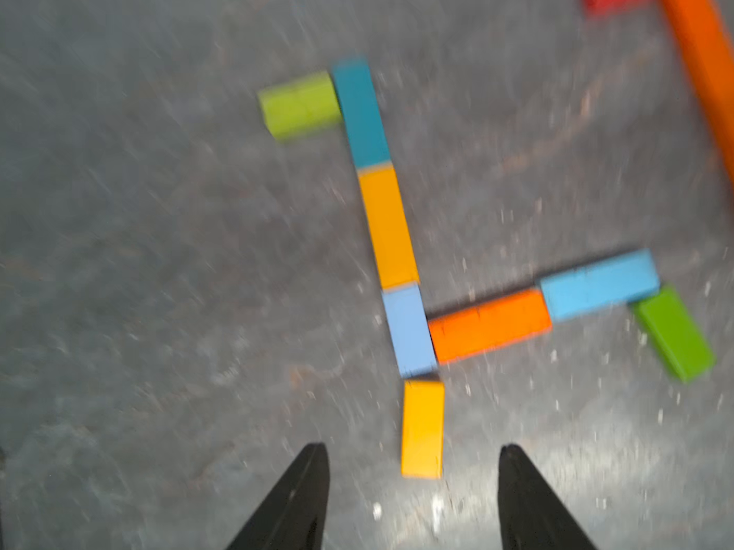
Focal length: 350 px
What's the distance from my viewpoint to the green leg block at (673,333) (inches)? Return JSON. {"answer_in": 9.1}
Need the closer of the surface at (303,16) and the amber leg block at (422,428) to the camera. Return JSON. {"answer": "amber leg block at (422,428)"}
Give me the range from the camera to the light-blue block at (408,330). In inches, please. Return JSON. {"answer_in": 10.3}
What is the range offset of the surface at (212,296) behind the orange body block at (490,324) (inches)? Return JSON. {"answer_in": 1.9}
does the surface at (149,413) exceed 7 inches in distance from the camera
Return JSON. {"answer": true}
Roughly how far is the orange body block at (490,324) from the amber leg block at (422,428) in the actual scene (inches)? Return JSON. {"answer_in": 3.4}
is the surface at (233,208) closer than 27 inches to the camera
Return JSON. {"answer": true}
